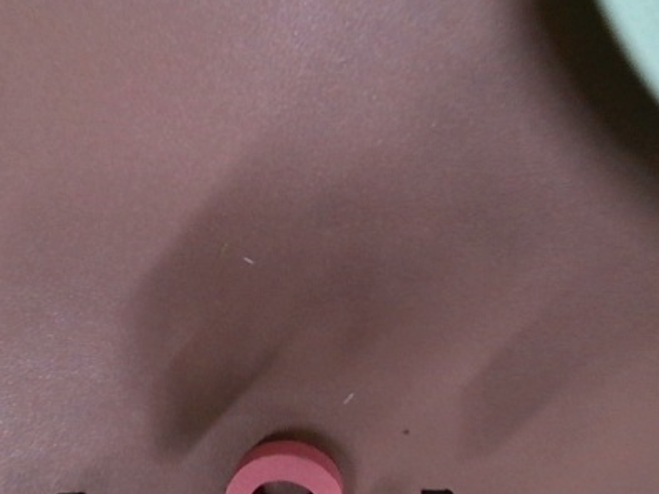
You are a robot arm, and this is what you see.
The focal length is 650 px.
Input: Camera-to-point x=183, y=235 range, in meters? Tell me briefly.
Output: Roughly 0.162m.
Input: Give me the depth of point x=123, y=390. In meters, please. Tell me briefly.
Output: Depth: 0.168m.
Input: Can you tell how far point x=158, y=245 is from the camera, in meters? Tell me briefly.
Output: Around 0.162m.
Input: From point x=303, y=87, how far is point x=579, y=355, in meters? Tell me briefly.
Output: roughly 0.099m
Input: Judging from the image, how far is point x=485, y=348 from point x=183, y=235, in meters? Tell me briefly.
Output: My estimate is 0.083m.
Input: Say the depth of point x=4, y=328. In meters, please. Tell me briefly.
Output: Roughly 0.164m from the viewpoint.
